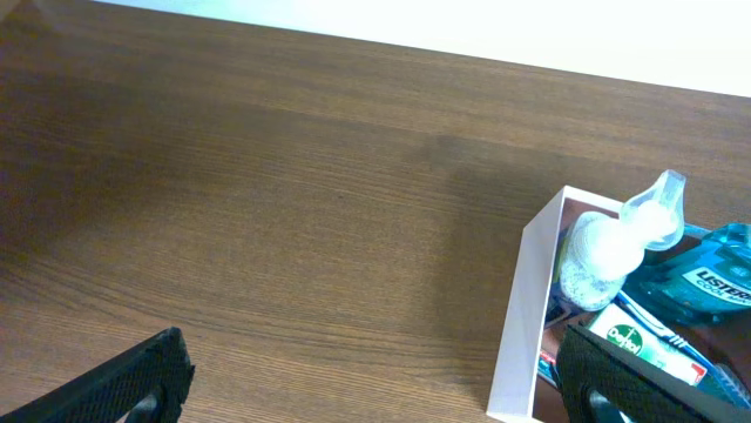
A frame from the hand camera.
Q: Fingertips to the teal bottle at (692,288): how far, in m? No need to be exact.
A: 0.35 metres
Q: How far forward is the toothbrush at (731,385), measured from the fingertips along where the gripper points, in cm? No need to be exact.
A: 14 centimetres
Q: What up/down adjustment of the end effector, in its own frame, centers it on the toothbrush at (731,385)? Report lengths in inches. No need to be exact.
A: 7 inches down
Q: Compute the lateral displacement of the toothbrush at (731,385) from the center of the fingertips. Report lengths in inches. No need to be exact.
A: 11 inches right
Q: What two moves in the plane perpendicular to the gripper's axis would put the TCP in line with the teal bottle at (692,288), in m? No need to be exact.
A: 0.27 metres right; 0.13 metres down
